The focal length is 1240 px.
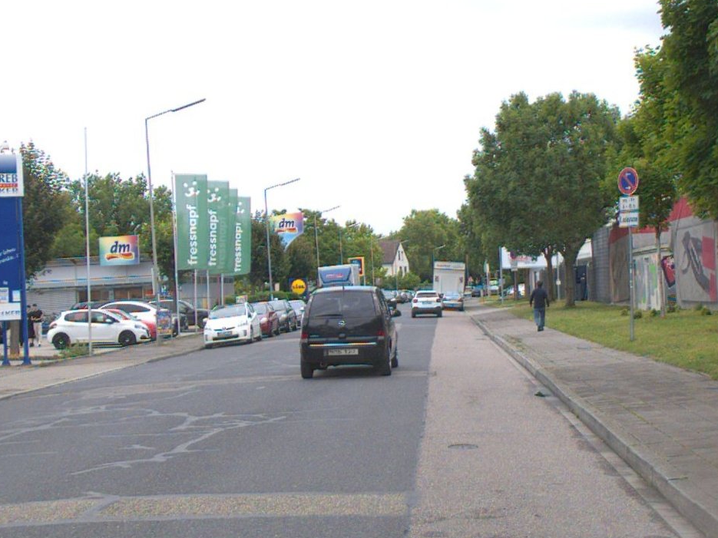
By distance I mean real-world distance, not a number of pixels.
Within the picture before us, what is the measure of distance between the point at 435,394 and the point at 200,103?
103 feet

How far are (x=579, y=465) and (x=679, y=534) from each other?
324cm

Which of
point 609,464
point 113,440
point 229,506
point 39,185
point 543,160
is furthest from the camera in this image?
point 543,160

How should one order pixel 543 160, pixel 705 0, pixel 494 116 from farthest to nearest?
pixel 494 116 > pixel 543 160 > pixel 705 0

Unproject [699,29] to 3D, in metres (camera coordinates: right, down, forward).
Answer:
(4.75, -3.18, 17.24)

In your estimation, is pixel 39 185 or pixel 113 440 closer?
pixel 113 440

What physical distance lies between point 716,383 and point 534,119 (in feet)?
144

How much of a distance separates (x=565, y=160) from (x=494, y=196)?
4046 mm

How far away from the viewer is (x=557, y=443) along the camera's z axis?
12533mm

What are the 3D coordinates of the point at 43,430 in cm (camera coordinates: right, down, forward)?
(-398, 195, 1572)

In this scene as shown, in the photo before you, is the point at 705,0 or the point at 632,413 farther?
the point at 705,0

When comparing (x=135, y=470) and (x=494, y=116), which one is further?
(x=494, y=116)

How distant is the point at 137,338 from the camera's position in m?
48.8

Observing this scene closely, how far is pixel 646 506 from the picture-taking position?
8946mm

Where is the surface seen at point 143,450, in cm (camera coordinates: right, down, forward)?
(-217, 174, 1248)

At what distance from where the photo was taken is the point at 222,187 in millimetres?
57850

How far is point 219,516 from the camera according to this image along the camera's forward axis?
861cm

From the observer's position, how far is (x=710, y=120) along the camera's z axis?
17.6 metres

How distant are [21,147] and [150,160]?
6861mm

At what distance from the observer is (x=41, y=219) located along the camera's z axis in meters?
41.9

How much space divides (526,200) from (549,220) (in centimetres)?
156

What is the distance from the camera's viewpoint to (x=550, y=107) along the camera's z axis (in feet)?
199

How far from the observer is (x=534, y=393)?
62.3ft
